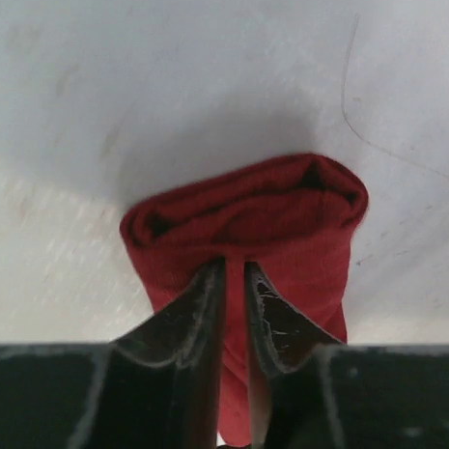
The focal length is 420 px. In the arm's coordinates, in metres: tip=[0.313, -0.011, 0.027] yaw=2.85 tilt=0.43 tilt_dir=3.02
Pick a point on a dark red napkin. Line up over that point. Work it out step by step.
Dark red napkin: at (273, 214)
Going straight down, the gripper lands at: (228, 265)
Error right in the image ≈ 0.020 m
Error up in the image ≈ 0.014 m
Image right, in the arm's axes = (cos(yaw), sin(yaw)) = (cos(2.85), sin(2.85)) = (-0.958, 0.287)
Image up, in the arm's axes = (-sin(yaw), cos(yaw)) = (-0.287, -0.958)
Move = error right · image right + error up · image up = 0.020 · (-0.958, 0.287) + 0.014 · (-0.287, -0.958) = (-0.023, -0.008) m
Goal = tip + move = (0.313, -0.011) + (-0.023, -0.008) = (0.290, -0.019) m
Distance to move = √((-0.023)² + (-0.008)²) = 0.024 m
Lined up to begin with (within 0.02 m)? 0.024 ≥ 0.02, so no
